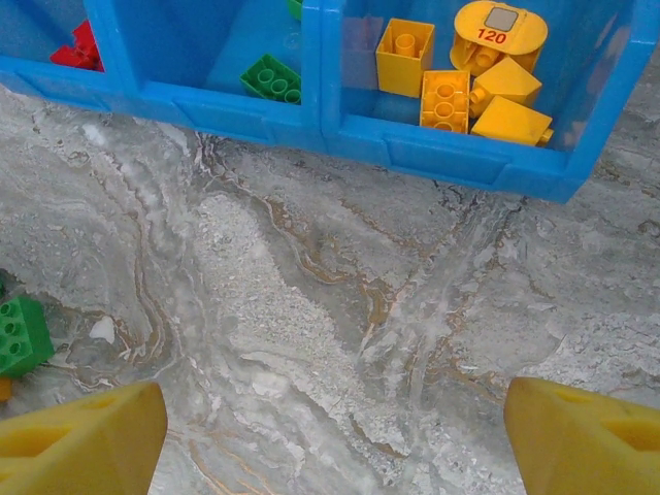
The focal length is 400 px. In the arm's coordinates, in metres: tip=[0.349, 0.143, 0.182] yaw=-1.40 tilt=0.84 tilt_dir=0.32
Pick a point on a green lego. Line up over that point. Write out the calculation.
Green lego: pixel (26, 348)
Going straight down, the gripper lands at: (382, 406)
Gap right in the picture ≈ -0.242 m
Gap up in the picture ≈ 0.043 m
Picture right, in the arm's axes = (cos(yaw), sin(yaw)) = (cos(-1.40), sin(-1.40)) = (0.170, -0.985)
Picture up, in the arm's axes = (-sin(yaw), cos(yaw)) = (0.985, 0.170)
Move = gap right × picture right + gap up × picture up = -0.242 × (0.170, -0.985) + 0.043 × (0.985, 0.170) = (0.001, 0.246) m
New position = tip + move = (0.349, 0.143) + (0.001, 0.246) = (0.350, 0.389) m
Length of the move = √(0.001² + 0.246²) = 0.246 m
Lined up before the move (within 0.02 m)? 0.246 ≥ 0.02, so no
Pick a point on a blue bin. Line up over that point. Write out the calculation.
Blue bin: pixel (175, 56)
Going straight down, the gripper lands at: (382, 406)
Gap right in the picture ≈ -0.137 m
Gap up in the picture ≈ 0.253 m
Picture right, in the arm's axes = (cos(yaw), sin(yaw)) = (cos(-1.40), sin(-1.40)) = (0.170, -0.985)
Picture up, in the arm's axes = (-sin(yaw), cos(yaw)) = (0.985, 0.170)
Move = gap right × picture right + gap up × picture up = -0.137 × (0.170, -0.985) + 0.253 × (0.985, 0.170) = (0.226, 0.178) m
New position = tip + move = (0.349, 0.143) + (0.226, 0.178) = (0.575, 0.321) m
Length of the move = √(0.226² + 0.178²) = 0.288 m
Lined up before the move (within 0.02 m)? 0.288 ≥ 0.02, so no
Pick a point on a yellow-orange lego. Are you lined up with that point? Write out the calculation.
Yellow-orange lego: pixel (404, 52)
Going straight down, the gripper lands at: (382, 406)
Gap right in the picture ≈ 0.034 m
Gap up in the picture ≈ 0.227 m
Picture right, in the arm's axes = (cos(yaw), sin(yaw)) = (cos(-1.40), sin(-1.40)) = (0.170, -0.985)
Picture up, in the arm's axes = (-sin(yaw), cos(yaw)) = (0.985, 0.170)
Move = gap right × picture right + gap up × picture up = 0.034 × (0.170, -0.985) + 0.227 × (0.985, 0.170) = (0.229, 0.005) m
New position = tip + move = (0.349, 0.143) + (0.229, 0.005) = (0.578, 0.148) m
Length of the move = √(0.229² + 0.005²) = 0.229 m
Lined up (within 0.02 m)? 0.229 ≥ 0.02, so no
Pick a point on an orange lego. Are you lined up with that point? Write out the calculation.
Orange lego: pixel (446, 90)
Going straight down, the gripper lands at: (382, 406)
Gap right in the picture ≈ 0.059 m
Gap up in the picture ≈ 0.202 m
Picture right, in the arm's axes = (cos(yaw), sin(yaw)) = (cos(-1.40), sin(-1.40)) = (0.170, -0.985)
Picture up, in the arm's axes = (-sin(yaw), cos(yaw)) = (0.985, 0.170)
Move = gap right × picture right + gap up × picture up = 0.059 × (0.170, -0.985) + 0.202 × (0.985, 0.170) = (0.209, -0.024) m
New position = tip + move = (0.349, 0.143) + (0.209, -0.024) = (0.558, 0.119) m
Length of the move = √(0.209² + (-0.024)²) = 0.210 m
Lined up (within 0.02 m)? 0.210 ≥ 0.02, so no
